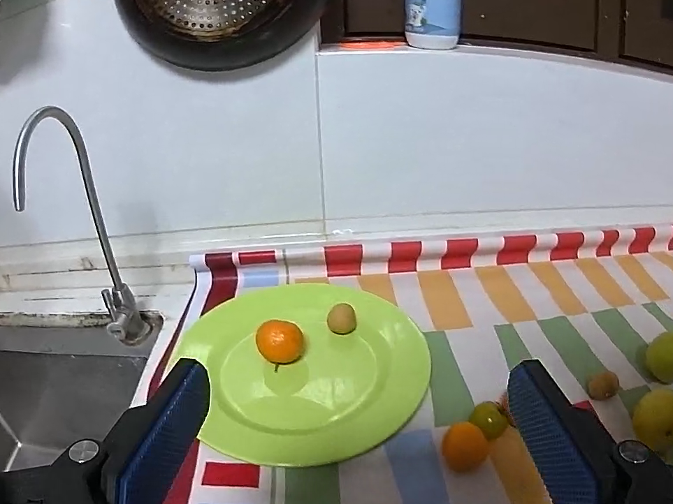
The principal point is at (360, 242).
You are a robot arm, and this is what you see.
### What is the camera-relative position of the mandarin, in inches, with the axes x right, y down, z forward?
-2.5, 3.0, 13.5

